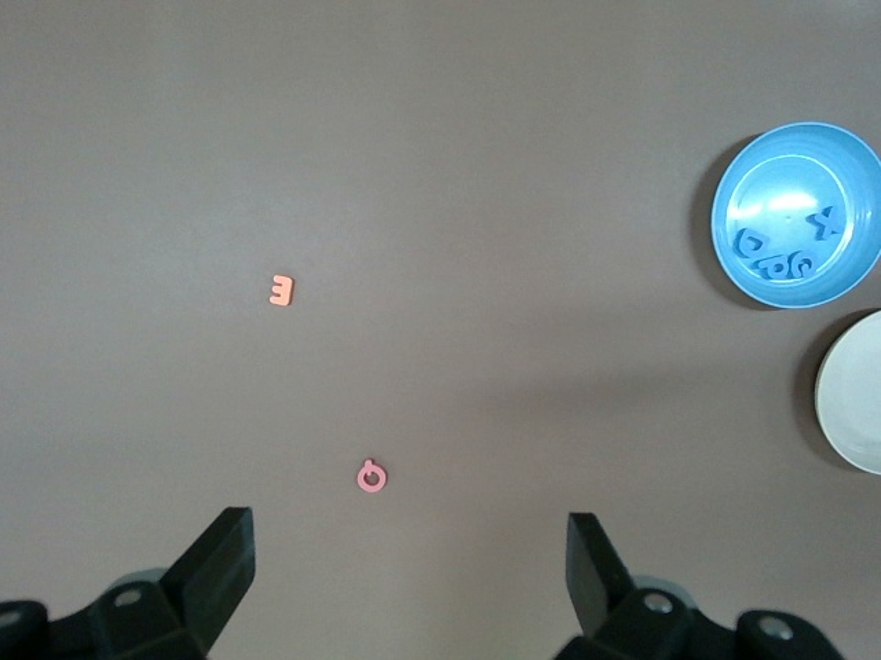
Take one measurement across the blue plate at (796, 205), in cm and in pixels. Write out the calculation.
Actual size ≈ 19.6 cm
Edge pixels: (796, 124), (796, 307)
Apparent size = 307 − 124 = 183 px
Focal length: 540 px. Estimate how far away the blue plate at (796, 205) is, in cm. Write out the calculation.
Depth = focal length × actual size / apparent size = 540 × 19.6 / 183 = 57.8 cm
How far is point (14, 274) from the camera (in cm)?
58.8
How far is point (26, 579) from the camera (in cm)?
63.0
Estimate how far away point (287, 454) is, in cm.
61.9
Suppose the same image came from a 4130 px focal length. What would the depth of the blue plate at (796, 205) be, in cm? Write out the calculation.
Depth = focal length × actual size / apparent size = 4130 × 19.6 / 183 = 442.3 cm
